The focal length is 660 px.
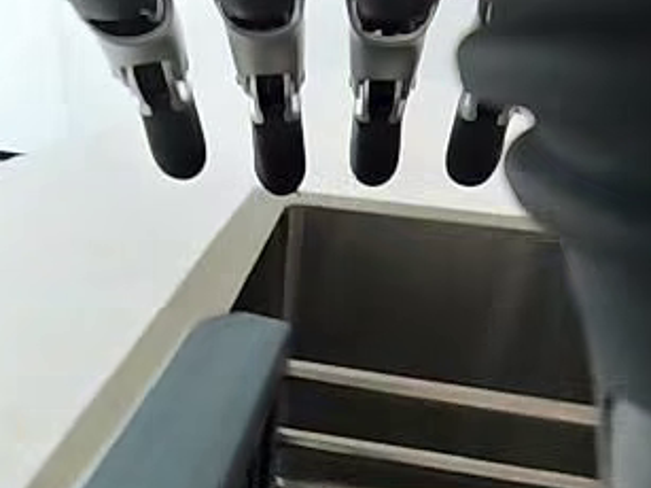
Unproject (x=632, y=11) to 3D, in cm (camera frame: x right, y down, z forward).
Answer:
(2.0, -1.5, 4.3)

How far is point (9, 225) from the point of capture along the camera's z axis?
316 millimetres

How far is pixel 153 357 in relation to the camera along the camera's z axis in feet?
0.707

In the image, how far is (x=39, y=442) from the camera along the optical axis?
172 mm

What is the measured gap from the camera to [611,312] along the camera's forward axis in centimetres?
5.2

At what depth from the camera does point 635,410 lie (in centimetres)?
5.4

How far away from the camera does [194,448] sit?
0.151 m

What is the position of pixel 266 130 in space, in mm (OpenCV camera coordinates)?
(-14, -27, 169)

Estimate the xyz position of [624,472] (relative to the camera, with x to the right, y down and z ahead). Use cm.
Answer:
(2.8, 2.1, 5.8)

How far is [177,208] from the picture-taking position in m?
0.368

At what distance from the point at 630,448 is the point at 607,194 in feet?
0.079

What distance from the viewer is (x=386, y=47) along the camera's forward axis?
0.451 ft

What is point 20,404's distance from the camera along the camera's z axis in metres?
0.187
